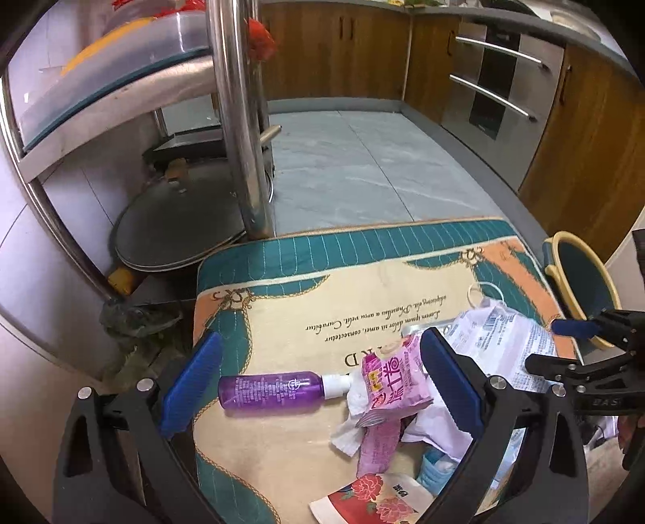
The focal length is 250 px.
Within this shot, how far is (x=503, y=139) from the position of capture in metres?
0.653

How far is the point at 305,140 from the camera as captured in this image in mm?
1046

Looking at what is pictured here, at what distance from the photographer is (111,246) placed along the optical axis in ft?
1.358

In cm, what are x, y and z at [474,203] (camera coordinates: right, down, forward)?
(57.9, -22.9, 78.0)

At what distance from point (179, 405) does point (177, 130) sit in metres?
0.966

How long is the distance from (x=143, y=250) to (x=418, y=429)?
429 millimetres

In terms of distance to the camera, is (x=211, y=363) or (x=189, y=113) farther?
(x=189, y=113)

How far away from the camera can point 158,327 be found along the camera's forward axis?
0.377m

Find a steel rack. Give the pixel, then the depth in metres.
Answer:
(238, 121), 0.196 metres

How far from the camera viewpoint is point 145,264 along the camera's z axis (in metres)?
0.308

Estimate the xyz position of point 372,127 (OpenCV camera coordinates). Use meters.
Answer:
(0.289, -0.750, 1.188)

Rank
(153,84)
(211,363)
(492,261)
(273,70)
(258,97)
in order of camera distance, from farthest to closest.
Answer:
(273,70), (258,97), (492,261), (153,84), (211,363)

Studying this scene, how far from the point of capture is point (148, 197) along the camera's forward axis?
0.417 meters

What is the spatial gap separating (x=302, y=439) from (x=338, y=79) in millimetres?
1619

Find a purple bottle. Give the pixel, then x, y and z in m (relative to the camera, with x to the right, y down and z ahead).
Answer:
[270,391], at (-0.040, 0.104, 0.181)

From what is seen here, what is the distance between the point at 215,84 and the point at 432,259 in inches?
12.61

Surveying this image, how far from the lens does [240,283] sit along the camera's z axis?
27.7 centimetres

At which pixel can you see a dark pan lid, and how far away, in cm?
(177, 226), 35.6 cm

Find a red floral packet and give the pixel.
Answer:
[375,500]

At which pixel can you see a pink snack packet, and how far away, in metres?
[393, 379], 0.156 metres

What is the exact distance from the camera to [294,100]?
4.155ft

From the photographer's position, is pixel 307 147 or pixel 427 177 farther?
pixel 307 147
